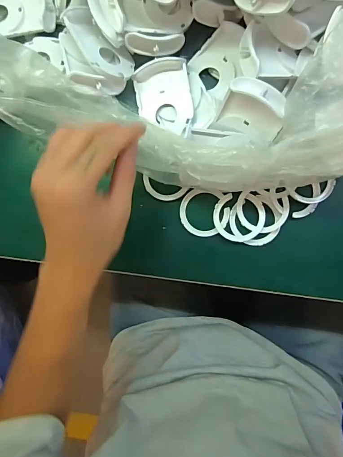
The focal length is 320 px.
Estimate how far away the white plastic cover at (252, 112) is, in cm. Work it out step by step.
Endpoints: (220, 108), (282, 125)
Physical size ≈ 5.7 cm
Size in pixels = √((282 - 220)² + (125 - 108)²) = 64 px
Distance = focal length · physical size / size in pixels = 320 · 5.7 / 64 = 28.5 cm
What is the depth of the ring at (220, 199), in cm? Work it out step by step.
Endpoints: (179, 211), (229, 211)
Physical size ≈ 5.2 cm
Size in pixels = 229 - 179 = 50 px
Distance = focal length · physical size / size in pixels = 320 · 5.2 / 50 = 33.3 cm
